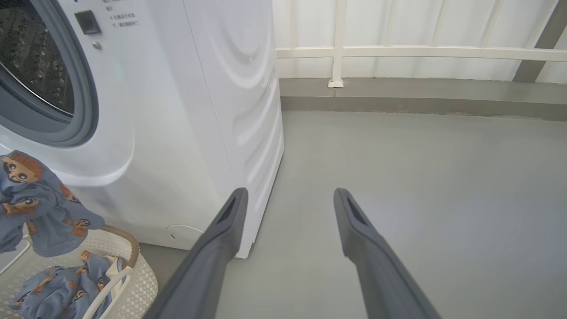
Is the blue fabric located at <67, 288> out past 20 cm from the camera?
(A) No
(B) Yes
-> (B)
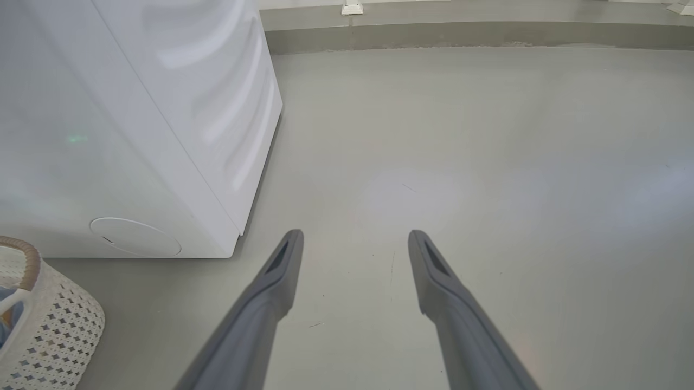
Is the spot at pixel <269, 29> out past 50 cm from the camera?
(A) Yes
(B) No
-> (A)
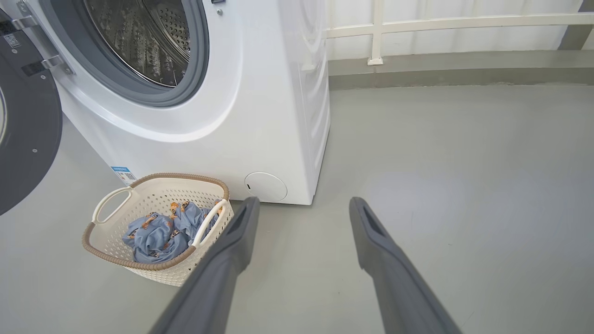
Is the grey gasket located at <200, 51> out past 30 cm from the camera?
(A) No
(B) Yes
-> (B)
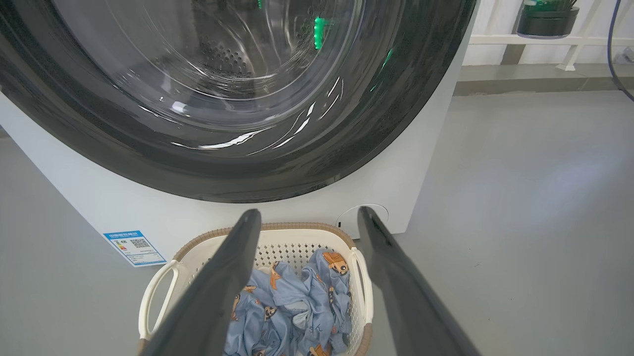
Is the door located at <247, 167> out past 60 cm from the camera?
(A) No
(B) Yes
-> (A)
